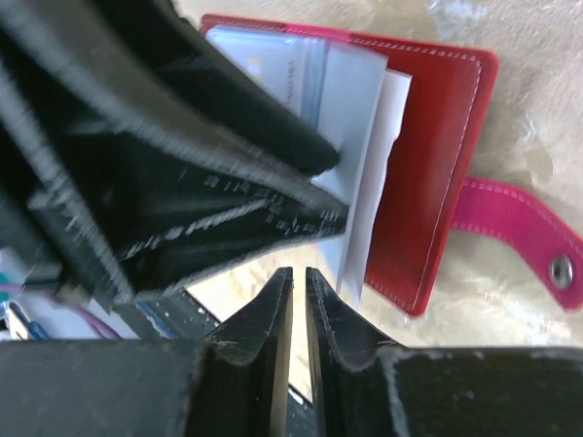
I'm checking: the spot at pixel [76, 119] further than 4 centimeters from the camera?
yes
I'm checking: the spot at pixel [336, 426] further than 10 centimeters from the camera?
no
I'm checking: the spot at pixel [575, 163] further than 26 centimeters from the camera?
no
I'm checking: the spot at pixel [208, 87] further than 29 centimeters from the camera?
no
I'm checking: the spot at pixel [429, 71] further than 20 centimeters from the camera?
no
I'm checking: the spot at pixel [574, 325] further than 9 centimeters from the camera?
yes
